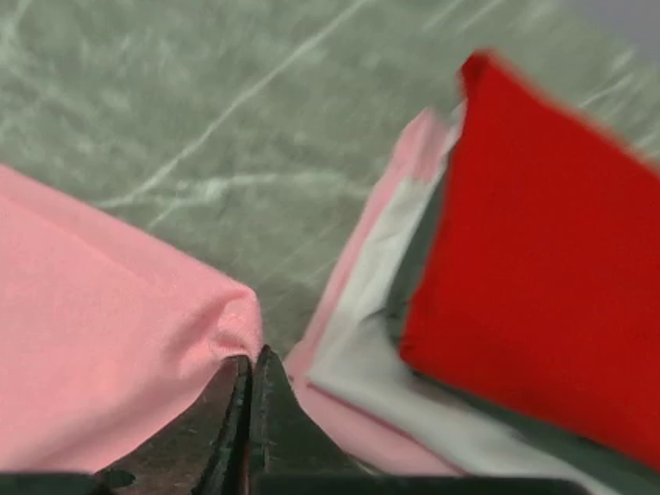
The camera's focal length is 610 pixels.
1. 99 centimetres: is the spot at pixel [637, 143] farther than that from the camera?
no
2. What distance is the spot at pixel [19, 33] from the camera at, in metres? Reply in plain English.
Along the camera's viewing axis, the spot at pixel [19, 33] is 0.354 metres out.
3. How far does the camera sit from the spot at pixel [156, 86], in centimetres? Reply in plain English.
The depth of the spot at pixel [156, 86] is 37.0 centimetres.
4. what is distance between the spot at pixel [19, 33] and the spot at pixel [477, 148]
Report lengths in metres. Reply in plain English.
The distance from the spot at pixel [19, 33] to the spot at pixel [477, 148] is 0.272 metres.
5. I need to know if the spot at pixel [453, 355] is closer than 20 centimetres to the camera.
no
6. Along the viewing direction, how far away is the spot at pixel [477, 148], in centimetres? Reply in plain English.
The spot at pixel [477, 148] sits 33.2 centimetres from the camera.
